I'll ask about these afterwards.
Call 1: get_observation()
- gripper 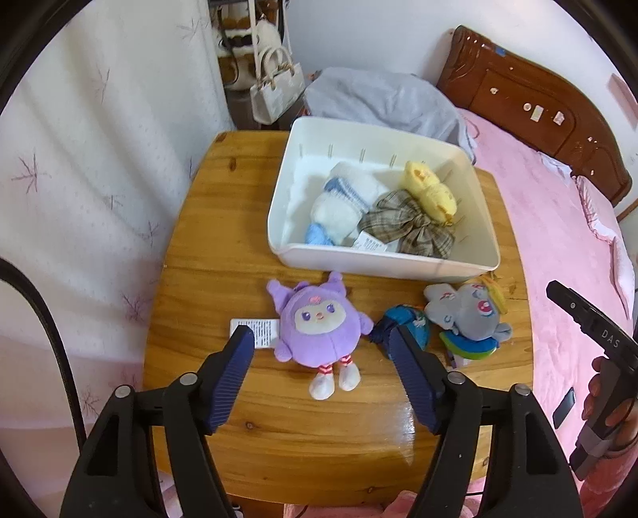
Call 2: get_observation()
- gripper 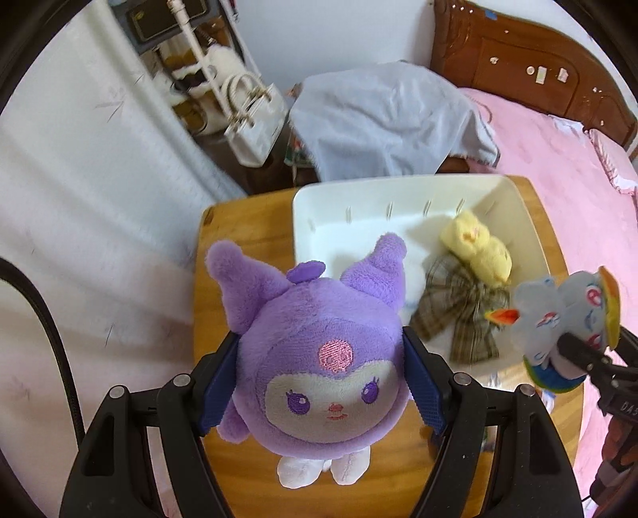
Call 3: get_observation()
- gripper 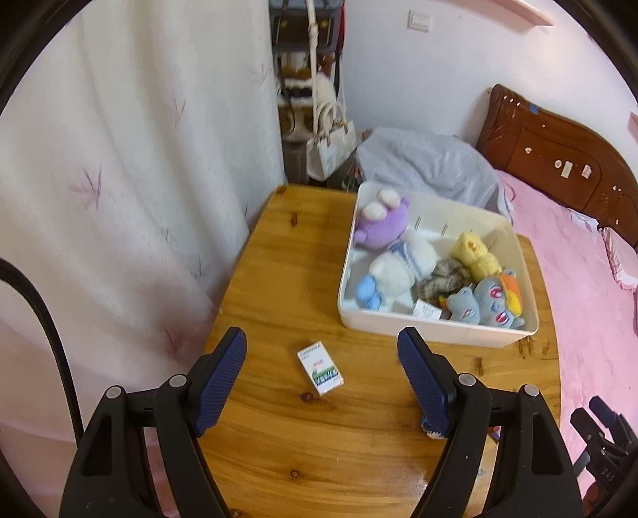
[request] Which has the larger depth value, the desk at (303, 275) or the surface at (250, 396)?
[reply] The desk at (303, 275)
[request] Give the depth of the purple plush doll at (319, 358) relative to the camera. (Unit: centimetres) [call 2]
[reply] 8.2 cm
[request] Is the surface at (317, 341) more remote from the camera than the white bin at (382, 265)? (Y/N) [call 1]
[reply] N
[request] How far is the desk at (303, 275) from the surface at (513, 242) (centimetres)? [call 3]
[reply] 36.7 cm
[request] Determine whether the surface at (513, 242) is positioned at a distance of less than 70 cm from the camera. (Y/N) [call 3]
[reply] Y
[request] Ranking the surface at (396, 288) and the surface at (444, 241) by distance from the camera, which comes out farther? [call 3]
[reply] The surface at (444, 241)
